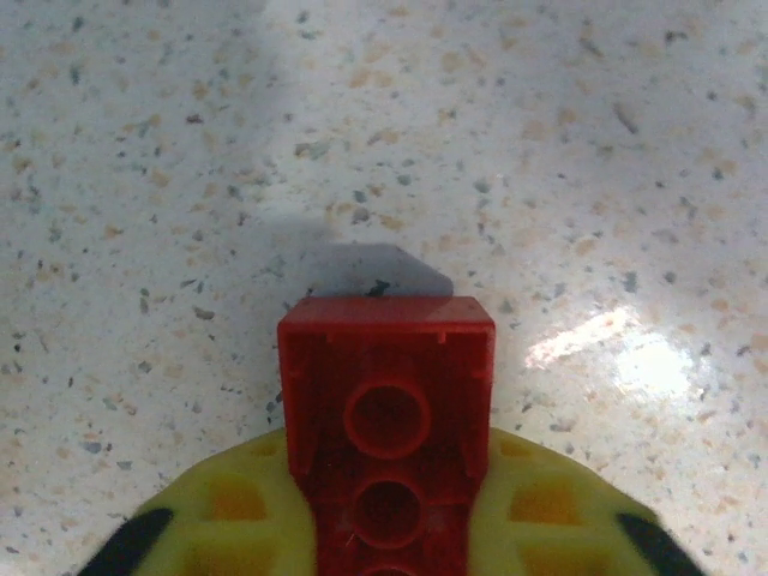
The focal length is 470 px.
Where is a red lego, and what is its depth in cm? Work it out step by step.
Location: (388, 377)
Endpoints: (287, 436), (487, 436)
Span in the image = 487 - 287 = 200 px
Actual span ≈ 3.2 cm
Depth = focal length · actual span / span in the image = 470 · 3.2 / 200 = 7.5 cm
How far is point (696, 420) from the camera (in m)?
0.093
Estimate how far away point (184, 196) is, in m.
0.086
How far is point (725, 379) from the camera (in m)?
0.091
